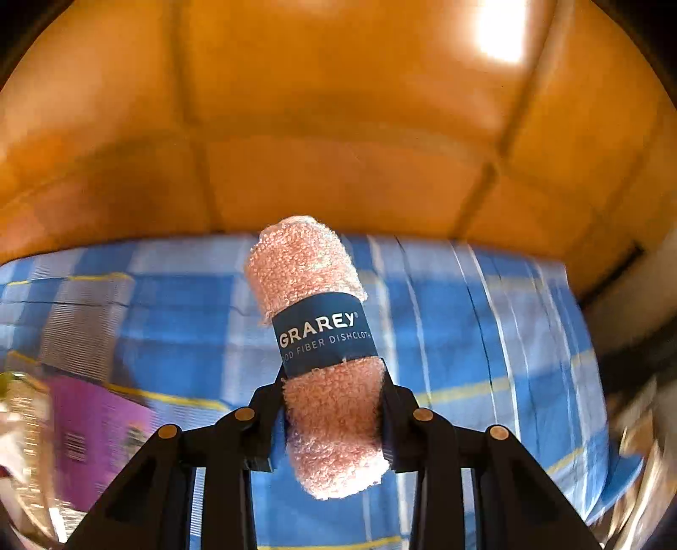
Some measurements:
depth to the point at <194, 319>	0.276 metres
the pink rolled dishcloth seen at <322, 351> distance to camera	0.094 metres
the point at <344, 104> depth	0.237 metres
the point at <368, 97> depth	0.230 metres
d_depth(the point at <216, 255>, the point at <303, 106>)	0.090 metres
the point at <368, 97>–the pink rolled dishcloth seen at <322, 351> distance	0.282 metres
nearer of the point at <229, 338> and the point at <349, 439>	The point at <349, 439>
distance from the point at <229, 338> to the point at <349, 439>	0.224 metres
